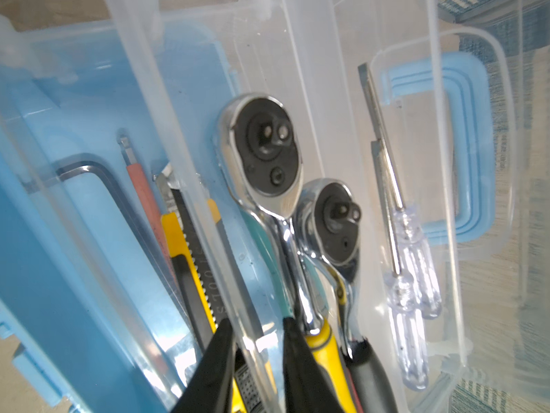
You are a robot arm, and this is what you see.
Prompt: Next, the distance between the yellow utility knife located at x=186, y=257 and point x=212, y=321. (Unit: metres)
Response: around 0.039 metres

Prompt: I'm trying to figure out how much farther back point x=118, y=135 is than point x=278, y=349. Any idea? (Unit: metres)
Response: around 0.041 metres

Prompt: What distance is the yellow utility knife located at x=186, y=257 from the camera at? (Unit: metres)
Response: around 0.139 metres

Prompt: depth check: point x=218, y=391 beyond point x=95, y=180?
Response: no

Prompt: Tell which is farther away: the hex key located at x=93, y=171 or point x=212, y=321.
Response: the hex key located at x=93, y=171

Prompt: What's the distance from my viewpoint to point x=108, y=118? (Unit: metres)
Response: around 0.160 metres

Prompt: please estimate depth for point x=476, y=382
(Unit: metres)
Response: around 0.599 metres

